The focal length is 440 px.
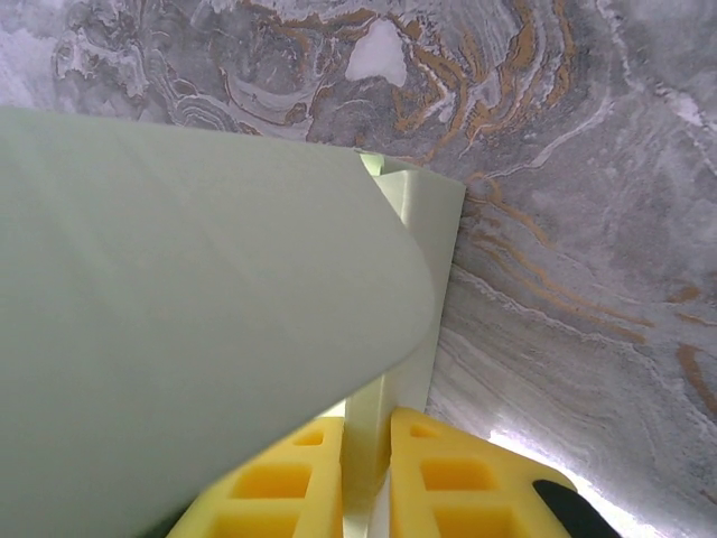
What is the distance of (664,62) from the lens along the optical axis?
8.7 cm

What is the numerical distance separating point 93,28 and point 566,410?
0.876 ft

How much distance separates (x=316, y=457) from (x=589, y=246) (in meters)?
0.07

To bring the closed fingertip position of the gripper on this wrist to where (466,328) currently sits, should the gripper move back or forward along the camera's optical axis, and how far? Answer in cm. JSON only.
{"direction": "forward", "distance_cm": 2.1}

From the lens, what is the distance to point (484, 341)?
112 millimetres

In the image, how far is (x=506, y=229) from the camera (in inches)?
4.23

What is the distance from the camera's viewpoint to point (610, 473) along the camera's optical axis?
97mm

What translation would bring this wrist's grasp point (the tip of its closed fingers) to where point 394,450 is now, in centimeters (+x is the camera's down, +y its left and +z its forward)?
(-0.5, -0.5, -1.9)

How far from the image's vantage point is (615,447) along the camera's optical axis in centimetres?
9.6

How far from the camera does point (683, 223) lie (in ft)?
0.29

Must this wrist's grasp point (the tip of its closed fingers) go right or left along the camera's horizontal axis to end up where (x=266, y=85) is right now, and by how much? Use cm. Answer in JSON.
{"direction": "left", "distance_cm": 3.4}

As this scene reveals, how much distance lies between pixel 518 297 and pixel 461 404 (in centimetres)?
3.3

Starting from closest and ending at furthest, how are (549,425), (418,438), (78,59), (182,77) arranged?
(418,438) → (549,425) → (182,77) → (78,59)

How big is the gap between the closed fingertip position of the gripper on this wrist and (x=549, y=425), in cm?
4.6

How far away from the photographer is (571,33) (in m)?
0.10

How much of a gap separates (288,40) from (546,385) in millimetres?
131

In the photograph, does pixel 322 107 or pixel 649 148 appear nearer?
pixel 649 148

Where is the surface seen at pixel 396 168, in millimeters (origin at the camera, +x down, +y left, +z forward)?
(-20, -7, 86)

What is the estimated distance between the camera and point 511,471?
0.07 metres

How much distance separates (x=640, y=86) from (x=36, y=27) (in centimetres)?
31.9

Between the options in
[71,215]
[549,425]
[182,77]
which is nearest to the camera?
[71,215]

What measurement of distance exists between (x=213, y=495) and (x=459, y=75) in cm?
10.7

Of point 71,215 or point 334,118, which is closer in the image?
point 71,215

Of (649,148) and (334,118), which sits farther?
(334,118)

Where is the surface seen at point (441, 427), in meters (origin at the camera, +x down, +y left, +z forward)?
(0.030, -0.015, 0.082)

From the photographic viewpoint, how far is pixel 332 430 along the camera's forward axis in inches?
3.24

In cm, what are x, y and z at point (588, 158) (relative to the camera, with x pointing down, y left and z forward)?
(-2.5, -5.1, 9.6)
